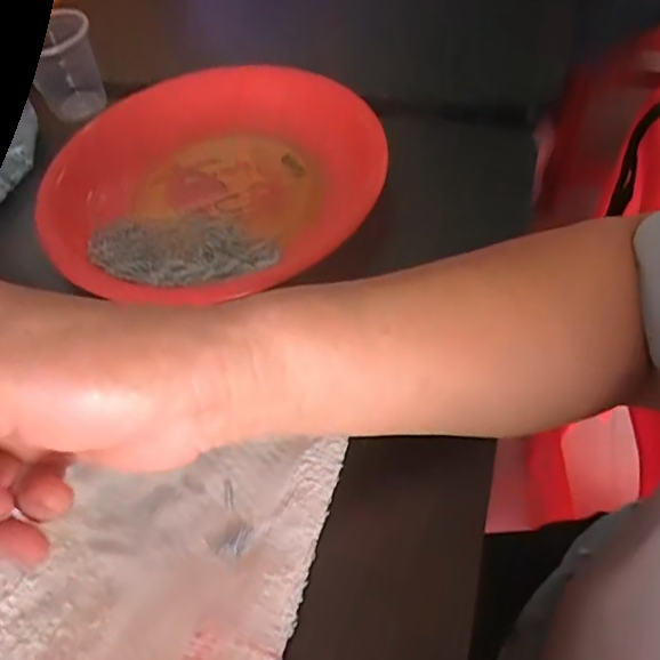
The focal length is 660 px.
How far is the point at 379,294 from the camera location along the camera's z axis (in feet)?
0.87

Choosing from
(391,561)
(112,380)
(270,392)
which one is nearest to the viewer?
(112,380)

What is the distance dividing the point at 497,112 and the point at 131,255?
28.3 centimetres

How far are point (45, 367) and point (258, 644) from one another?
14.3 centimetres

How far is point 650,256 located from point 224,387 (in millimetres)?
198

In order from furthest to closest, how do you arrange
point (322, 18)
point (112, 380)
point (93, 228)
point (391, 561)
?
point (322, 18)
point (93, 228)
point (391, 561)
point (112, 380)

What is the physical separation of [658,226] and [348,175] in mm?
195

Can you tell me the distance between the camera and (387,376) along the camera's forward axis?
258 millimetres

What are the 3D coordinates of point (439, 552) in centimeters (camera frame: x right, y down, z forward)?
(5.8, 11.8, 35.1)

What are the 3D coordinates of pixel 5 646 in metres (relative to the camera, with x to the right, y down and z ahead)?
(-0.138, 0.135, 0.282)

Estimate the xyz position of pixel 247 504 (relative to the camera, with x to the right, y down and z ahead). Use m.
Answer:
(-0.039, 0.081, 0.308)

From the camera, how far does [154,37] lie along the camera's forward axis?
84.3 cm

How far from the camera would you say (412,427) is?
0.29 meters

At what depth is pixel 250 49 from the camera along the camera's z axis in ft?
2.65

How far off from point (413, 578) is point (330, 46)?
1.969 feet

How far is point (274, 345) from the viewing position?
0.23 meters

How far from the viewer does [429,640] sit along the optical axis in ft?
1.15

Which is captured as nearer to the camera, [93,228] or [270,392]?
[270,392]

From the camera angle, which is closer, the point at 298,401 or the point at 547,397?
the point at 298,401

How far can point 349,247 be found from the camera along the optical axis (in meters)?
0.74

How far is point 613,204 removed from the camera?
1.04m

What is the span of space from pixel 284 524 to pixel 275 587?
28mm
